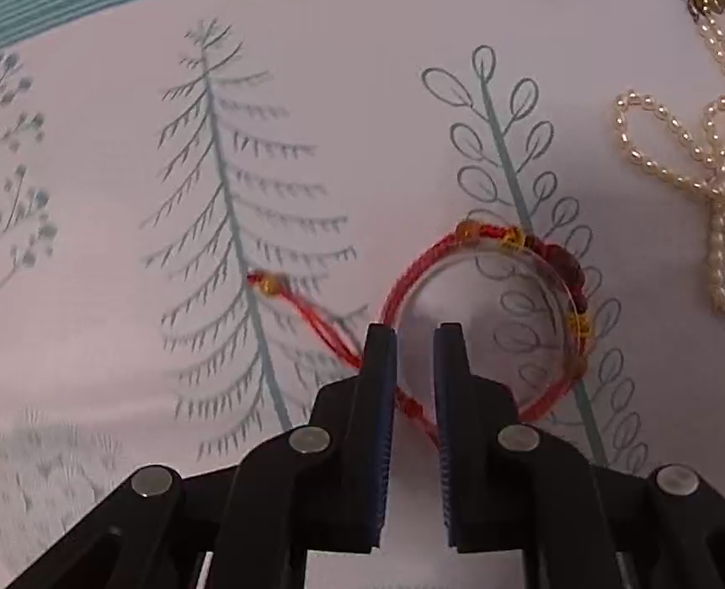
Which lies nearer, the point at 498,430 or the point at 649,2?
the point at 498,430

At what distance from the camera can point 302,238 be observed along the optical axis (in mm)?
145

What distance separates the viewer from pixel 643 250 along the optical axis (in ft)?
0.48

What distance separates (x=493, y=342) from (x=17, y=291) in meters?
0.15

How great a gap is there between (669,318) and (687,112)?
0.07 m

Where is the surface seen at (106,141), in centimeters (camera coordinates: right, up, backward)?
(-8.3, 4.5, -14.6)

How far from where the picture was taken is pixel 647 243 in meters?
0.15

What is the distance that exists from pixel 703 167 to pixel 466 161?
8.8 cm

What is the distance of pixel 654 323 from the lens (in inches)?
5.72

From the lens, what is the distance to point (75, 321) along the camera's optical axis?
0.469 ft

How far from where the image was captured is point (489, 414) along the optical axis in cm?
8.9

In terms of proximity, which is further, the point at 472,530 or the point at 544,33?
the point at 544,33

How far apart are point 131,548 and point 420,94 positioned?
0.14 metres

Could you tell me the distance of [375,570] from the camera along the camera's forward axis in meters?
0.14

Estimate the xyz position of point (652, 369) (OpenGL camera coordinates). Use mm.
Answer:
(90, -27, -145)

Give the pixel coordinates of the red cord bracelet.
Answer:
(498, 316)

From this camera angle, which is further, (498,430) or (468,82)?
(468,82)

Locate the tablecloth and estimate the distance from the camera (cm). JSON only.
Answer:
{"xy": [93, 172], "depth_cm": 14.5}

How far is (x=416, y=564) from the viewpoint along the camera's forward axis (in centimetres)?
14.1
